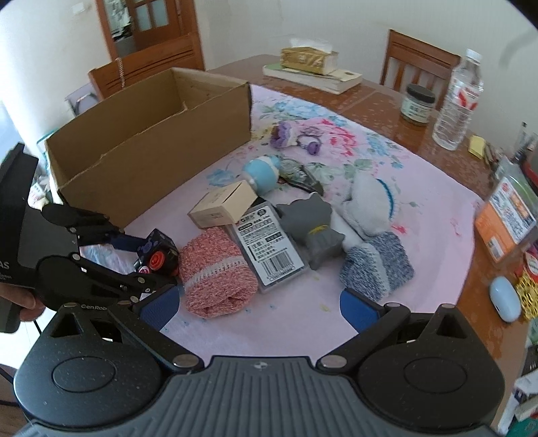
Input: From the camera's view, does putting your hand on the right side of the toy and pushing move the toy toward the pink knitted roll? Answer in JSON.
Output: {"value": "yes"}
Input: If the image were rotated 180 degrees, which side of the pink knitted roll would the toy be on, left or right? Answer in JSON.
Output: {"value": "left"}
